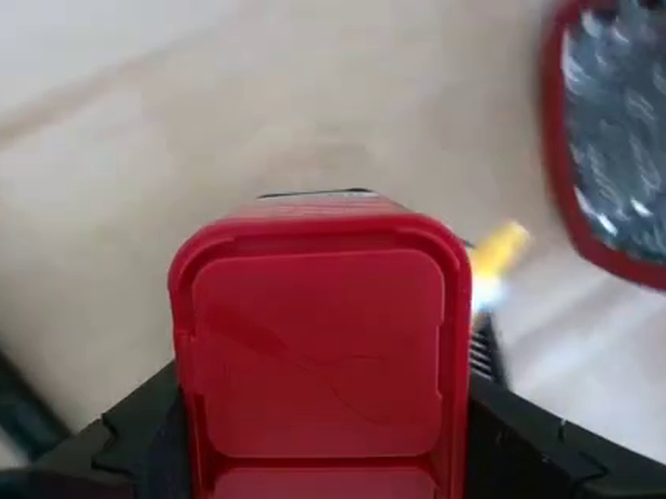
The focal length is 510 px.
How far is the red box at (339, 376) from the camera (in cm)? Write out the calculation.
Real size ≈ 4.6 cm
Opposite edges: (179, 376), (468, 376)
Apparent size = 468 - 179 = 289 px
Distance = focal length × real size / apparent size = 510 × 4.6 / 289 = 8.1 cm
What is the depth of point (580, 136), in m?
0.272
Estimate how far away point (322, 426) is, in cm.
8.2
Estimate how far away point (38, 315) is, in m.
0.231
